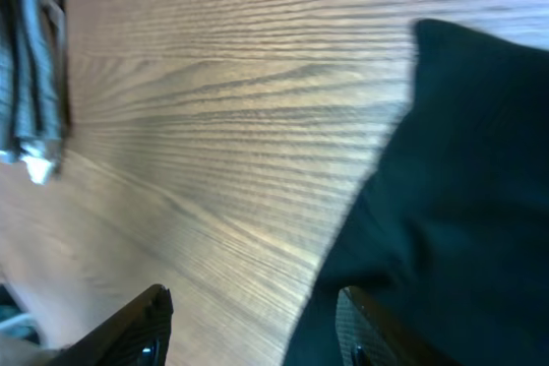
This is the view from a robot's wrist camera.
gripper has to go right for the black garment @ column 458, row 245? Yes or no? yes
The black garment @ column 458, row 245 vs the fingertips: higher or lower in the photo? higher
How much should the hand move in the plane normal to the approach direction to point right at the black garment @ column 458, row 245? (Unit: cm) right by 10.1 centimetres / down by 2.5 centimetres
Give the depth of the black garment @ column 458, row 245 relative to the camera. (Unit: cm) about 16.2 centimetres
